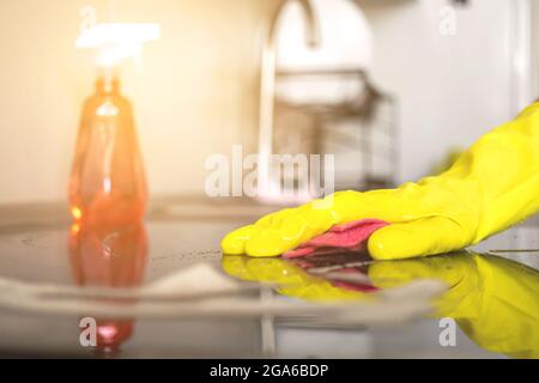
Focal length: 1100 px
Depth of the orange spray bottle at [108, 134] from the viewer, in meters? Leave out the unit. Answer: 1.314
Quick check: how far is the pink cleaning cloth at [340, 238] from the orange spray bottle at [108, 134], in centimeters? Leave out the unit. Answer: 47.8
